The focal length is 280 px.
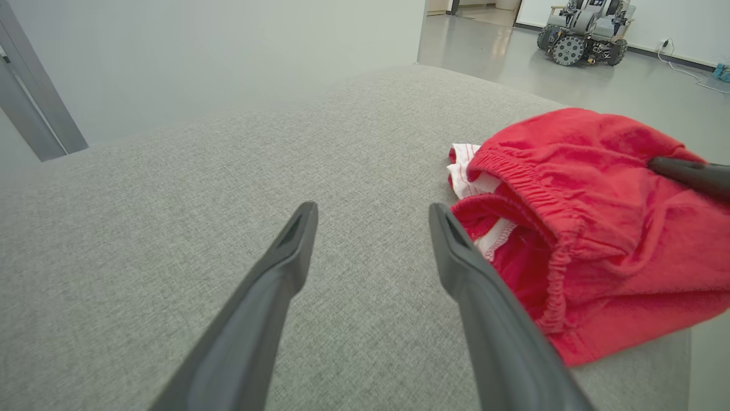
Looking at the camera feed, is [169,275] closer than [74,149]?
Yes

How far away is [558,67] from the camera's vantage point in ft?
7.104

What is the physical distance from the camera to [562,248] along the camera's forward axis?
4.59 inches

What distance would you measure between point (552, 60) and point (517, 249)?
288.9 centimetres

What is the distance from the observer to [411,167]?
0.784 feet

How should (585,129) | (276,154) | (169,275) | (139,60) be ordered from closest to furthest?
1. (169,275)
2. (585,129)
3. (276,154)
4. (139,60)

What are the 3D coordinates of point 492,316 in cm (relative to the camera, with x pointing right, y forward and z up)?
(2.9, 6.3, -2.8)

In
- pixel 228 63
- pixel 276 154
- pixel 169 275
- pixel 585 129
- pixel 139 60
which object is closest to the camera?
pixel 169 275

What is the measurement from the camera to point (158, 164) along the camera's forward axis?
22.7cm

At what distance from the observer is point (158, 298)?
0.136m

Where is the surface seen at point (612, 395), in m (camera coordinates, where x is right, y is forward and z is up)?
(0.123, 0.129, -0.099)

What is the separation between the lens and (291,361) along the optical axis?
0.121 meters

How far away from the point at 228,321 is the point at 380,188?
0.163 meters

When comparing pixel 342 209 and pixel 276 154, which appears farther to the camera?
pixel 276 154

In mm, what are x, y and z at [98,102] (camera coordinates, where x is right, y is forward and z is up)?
(-462, 461, 163)

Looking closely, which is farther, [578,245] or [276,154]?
[276,154]

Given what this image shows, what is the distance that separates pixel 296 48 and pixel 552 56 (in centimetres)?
252.6

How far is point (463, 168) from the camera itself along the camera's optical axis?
208mm

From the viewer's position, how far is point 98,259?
151 millimetres

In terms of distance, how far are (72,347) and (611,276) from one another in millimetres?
249

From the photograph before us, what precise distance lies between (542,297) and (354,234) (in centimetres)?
10.8

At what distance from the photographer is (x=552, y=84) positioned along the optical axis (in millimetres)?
1849

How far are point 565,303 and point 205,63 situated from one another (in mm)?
665
